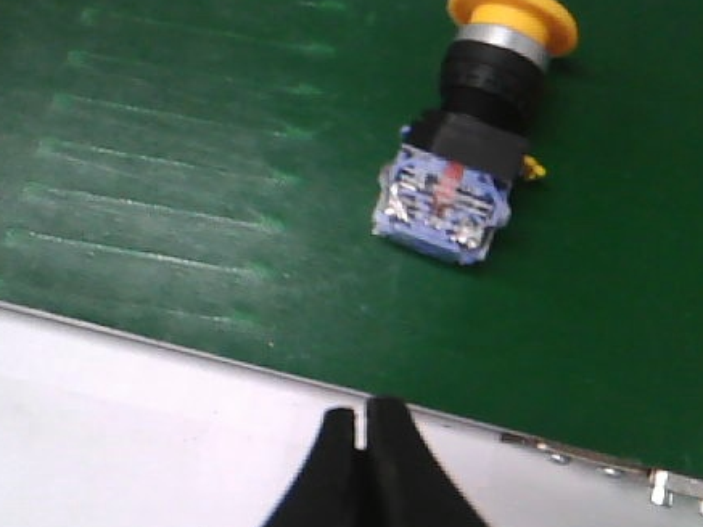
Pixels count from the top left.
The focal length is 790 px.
Operator: How far is pixel (645, 32) from where the picture was taken? In m, please.
Robot: 0.252
Operator: What is the distance between the camera and pixel (684, 439)? In m, please.
Robot: 0.232
Operator: How far away from the viewer does pixel (267, 29) sit? In m, please.
Robot: 0.253
Operator: Pixel (267, 29) from pixel (308, 442), distance? In m, please.
Robot: 0.150
Operator: Tell me the distance between the camera and pixel (375, 481). In m, please.
Robot: 0.092
Operator: Let me know the depth of pixel (296, 180). In m, please.
Robot: 0.245
Operator: What's the distance between pixel (333, 286) and pixel (375, 481)? In m, please.
Robot: 0.150
